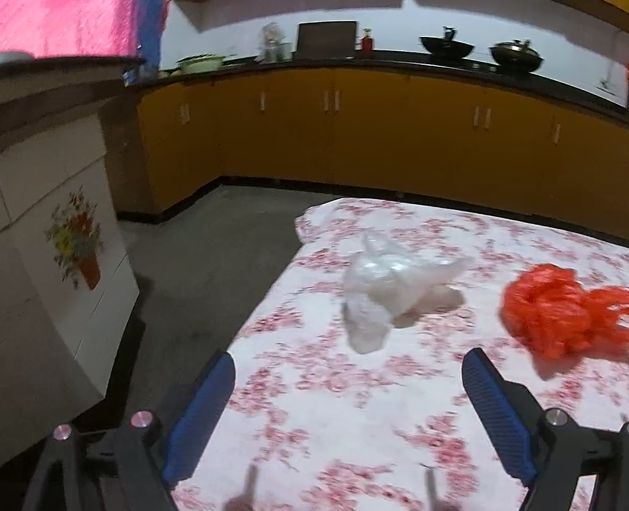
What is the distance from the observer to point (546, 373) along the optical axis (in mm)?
176

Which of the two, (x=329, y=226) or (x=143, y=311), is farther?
(x=143, y=311)

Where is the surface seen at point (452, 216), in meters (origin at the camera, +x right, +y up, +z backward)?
(0.186, 0.054, -0.397)

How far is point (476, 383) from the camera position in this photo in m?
0.091

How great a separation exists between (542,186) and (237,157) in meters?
1.761

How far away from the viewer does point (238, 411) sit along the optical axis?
17.8 cm

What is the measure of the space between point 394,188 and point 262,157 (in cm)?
79.0

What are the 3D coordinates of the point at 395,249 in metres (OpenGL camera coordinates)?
(0.069, 0.006, -0.266)

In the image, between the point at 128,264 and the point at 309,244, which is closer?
the point at 309,244

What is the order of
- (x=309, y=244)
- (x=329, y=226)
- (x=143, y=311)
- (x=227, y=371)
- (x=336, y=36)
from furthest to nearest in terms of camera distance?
(x=336, y=36) → (x=143, y=311) → (x=329, y=226) → (x=309, y=244) → (x=227, y=371)

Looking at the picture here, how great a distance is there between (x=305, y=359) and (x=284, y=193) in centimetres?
168.2

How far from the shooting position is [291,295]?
10.83 inches

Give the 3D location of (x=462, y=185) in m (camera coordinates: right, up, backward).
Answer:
(0.756, 0.372, -1.477)

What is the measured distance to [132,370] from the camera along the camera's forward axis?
787 millimetres

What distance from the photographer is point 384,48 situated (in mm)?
1685

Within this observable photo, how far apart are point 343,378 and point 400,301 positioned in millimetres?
73

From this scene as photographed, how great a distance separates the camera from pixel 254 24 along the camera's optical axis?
6.082 ft

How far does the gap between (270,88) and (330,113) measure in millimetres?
381

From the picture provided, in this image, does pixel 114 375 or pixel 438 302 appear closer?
pixel 438 302

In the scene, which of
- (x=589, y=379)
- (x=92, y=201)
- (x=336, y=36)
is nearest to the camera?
(x=589, y=379)

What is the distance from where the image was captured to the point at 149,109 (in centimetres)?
130.1

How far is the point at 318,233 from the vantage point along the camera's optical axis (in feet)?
1.244

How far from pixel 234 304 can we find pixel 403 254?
0.875m
